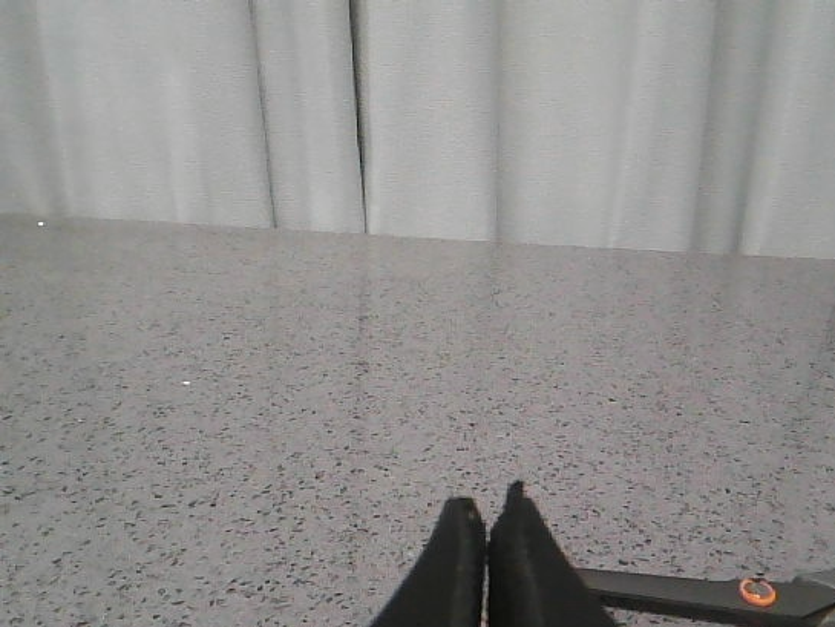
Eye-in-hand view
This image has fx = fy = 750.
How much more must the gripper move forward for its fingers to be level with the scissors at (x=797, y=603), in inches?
3.5 in
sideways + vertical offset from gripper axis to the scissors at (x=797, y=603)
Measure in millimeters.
right: 93 mm, down: 83 mm
